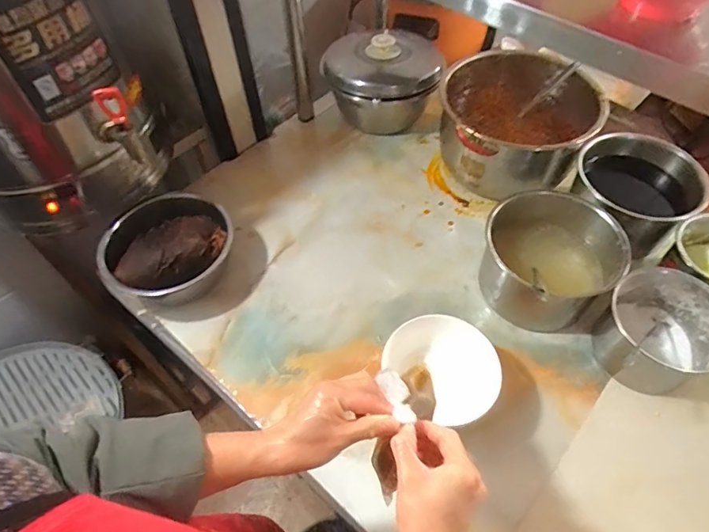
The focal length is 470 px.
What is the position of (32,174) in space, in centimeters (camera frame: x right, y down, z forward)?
(-45.9, -13.0, 67.9)

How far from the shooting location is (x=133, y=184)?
2.554 ft

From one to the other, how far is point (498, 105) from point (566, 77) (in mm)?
135

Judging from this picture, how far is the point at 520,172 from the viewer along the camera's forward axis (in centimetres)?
86.5

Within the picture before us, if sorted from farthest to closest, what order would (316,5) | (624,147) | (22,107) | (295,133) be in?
(316,5) > (295,133) > (624,147) > (22,107)

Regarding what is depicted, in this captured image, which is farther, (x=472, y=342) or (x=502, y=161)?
(x=502, y=161)

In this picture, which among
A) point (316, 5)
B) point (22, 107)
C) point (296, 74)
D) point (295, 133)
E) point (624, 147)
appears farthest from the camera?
point (316, 5)

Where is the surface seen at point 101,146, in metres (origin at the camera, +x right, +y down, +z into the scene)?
(-0.372, -0.175, 0.699)

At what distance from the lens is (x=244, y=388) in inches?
27.63

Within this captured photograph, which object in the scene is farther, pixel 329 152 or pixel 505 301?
pixel 329 152

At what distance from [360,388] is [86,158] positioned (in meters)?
0.555

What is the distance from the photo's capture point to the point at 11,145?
622mm

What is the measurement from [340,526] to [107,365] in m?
0.754

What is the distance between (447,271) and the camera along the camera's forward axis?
80.9 cm

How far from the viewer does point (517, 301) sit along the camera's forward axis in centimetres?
72.3

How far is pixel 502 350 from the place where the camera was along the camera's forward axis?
713 mm

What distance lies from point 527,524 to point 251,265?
566 mm

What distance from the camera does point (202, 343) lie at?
750mm

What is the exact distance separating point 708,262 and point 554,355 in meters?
0.324

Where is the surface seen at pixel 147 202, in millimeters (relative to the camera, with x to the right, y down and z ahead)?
(-361, -111, 827)

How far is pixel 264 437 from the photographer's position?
0.432 m

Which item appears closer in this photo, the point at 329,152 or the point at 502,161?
the point at 502,161

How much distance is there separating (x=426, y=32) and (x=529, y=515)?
103.5cm
